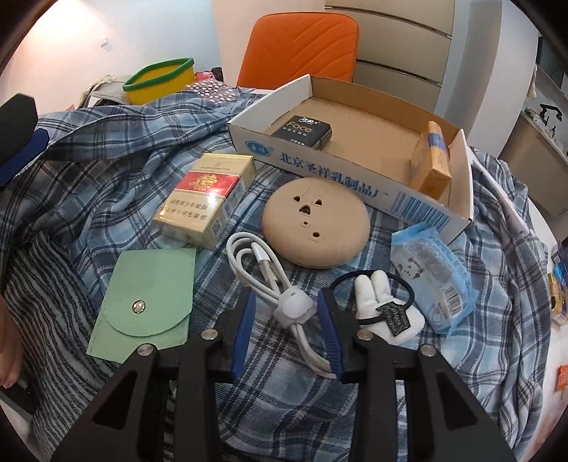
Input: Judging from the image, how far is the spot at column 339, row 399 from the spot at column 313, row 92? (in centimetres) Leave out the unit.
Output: 37.4
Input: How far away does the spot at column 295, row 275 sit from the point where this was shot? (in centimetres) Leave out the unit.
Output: 15.0
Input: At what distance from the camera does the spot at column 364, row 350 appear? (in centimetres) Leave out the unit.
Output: 6.5
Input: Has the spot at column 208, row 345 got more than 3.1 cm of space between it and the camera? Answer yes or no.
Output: yes
